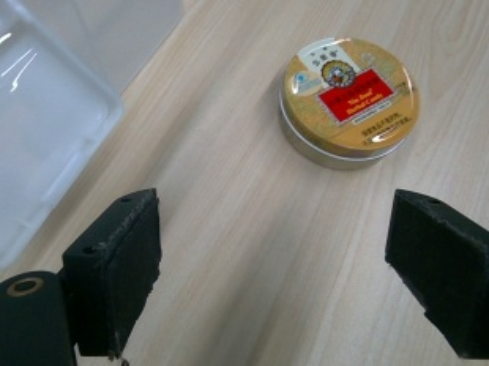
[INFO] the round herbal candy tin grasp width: 7.0 cm
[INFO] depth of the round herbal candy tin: 17.2 cm
